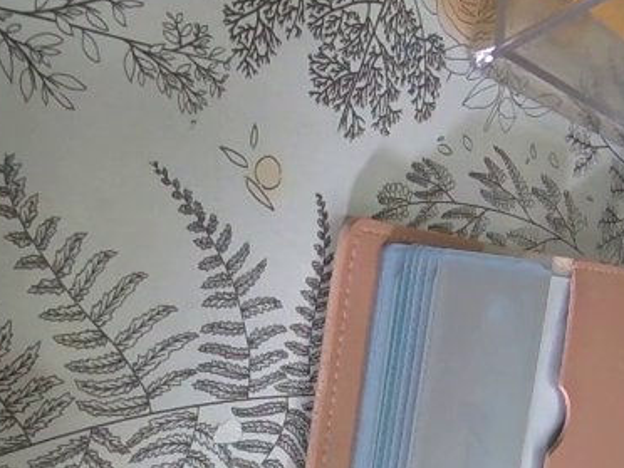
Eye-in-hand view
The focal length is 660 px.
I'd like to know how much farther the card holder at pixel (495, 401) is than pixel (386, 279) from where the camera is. 0.025 m.
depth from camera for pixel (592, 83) 0.236 m.
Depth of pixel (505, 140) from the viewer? 0.205 m.
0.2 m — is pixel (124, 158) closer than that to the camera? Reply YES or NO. YES.
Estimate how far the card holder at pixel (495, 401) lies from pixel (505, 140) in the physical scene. 0.078 m.
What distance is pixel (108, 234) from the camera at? 0.120 m.
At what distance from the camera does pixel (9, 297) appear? 0.108 m.
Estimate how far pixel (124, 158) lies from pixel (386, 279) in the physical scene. 0.071 m.
